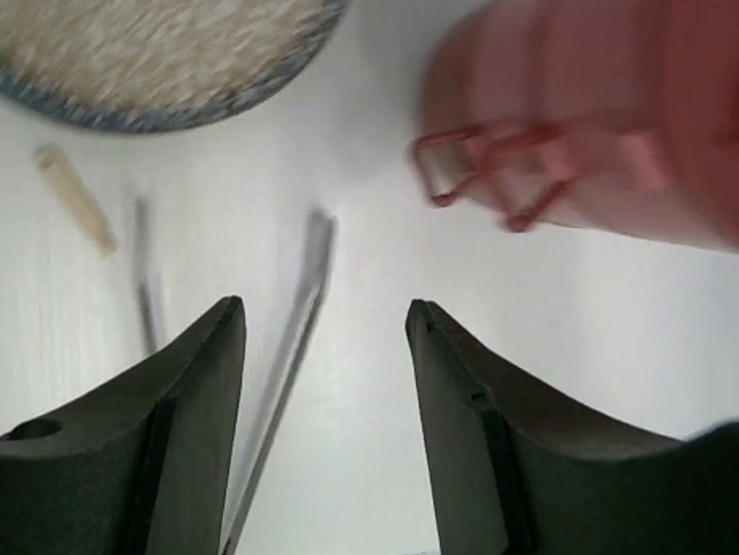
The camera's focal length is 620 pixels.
Query: distance left right from fingers to the speckled plate near (120, 24)?
Result: 12.9 cm to the left
Query: Approach-axis distance from fingertips to the speckled plate near (120, 24), please.
Result: 24.7 cm
